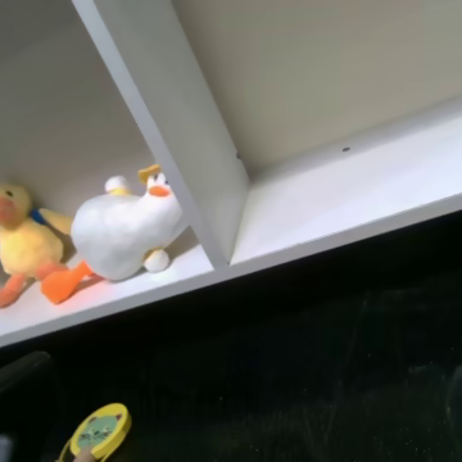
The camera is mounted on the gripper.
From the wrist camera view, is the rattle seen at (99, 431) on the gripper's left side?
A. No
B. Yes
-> B. Yes
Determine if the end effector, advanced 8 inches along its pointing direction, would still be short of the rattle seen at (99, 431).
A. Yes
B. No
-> B. No
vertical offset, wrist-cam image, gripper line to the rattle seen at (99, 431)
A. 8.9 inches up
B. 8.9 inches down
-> B. 8.9 inches down
